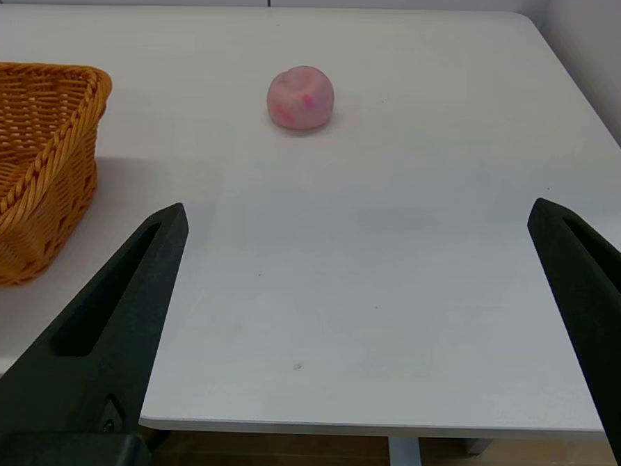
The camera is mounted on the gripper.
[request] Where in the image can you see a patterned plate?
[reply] This photo doesn't show any patterned plate.
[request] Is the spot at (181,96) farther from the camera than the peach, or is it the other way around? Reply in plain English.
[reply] Between the spot at (181,96) and the peach, the more distant from the lens is the spot at (181,96).
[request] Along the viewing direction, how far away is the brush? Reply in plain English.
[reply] I don't see any brush in this image.
